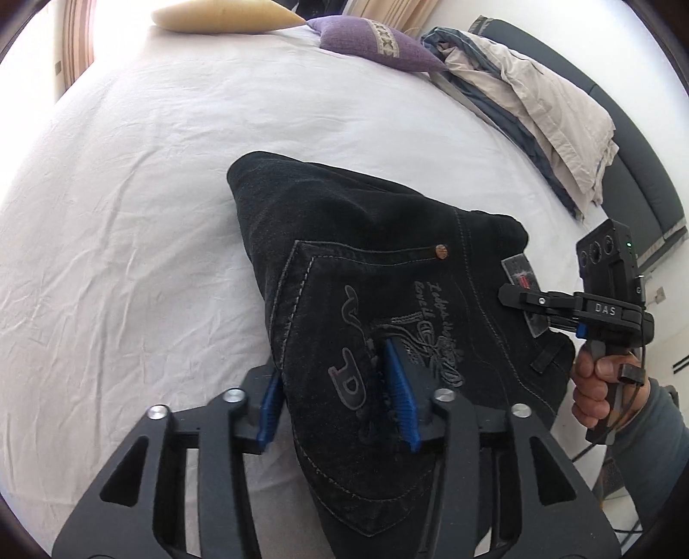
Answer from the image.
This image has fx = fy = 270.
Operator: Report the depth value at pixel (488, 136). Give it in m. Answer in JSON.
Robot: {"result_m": 0.706}
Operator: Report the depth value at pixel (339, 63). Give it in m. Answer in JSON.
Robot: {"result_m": 0.530}
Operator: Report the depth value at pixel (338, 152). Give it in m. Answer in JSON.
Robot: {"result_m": 0.319}
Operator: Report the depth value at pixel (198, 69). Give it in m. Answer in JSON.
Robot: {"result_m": 0.317}
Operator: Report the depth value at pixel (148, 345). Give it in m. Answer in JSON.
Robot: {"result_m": 0.148}
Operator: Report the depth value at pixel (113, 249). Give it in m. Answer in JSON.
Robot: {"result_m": 0.163}
